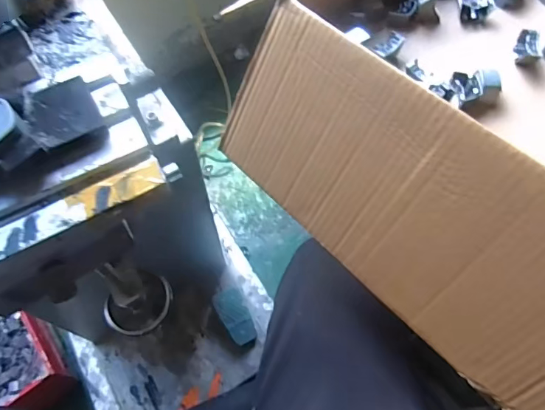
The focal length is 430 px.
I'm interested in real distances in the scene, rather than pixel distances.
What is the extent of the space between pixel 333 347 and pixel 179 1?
928 millimetres

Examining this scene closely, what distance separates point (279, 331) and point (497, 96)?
14.25 inches

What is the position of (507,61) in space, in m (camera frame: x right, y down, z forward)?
(0.256, -0.158, 0.478)

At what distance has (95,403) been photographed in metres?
0.915

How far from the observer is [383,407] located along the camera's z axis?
1.507ft

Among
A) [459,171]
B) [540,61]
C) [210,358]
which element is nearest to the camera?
[459,171]

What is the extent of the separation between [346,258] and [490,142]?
0.598 feet

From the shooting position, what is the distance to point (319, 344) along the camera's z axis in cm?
52.1

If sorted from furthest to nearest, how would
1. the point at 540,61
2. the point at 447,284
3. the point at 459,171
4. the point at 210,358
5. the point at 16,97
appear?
the point at 210,358, the point at 540,61, the point at 447,284, the point at 459,171, the point at 16,97

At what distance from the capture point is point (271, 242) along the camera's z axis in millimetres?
1200

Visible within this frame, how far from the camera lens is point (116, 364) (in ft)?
3.044

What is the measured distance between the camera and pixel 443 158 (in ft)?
1.198

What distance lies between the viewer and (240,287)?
102.0 cm

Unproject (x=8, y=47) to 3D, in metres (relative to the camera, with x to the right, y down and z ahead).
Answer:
(-0.180, -0.107, 0.275)

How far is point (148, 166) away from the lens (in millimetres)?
260

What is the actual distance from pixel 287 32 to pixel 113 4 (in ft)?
2.416

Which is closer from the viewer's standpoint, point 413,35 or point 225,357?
point 413,35

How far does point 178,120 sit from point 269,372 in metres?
0.321

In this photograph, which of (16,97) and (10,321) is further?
(10,321)

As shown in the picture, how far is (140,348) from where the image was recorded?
0.934 m

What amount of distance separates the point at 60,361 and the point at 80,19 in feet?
2.650

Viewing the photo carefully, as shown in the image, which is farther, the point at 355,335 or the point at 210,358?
the point at 210,358

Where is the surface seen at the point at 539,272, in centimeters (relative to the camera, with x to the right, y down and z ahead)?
(20.4, 5.0, 35.2)
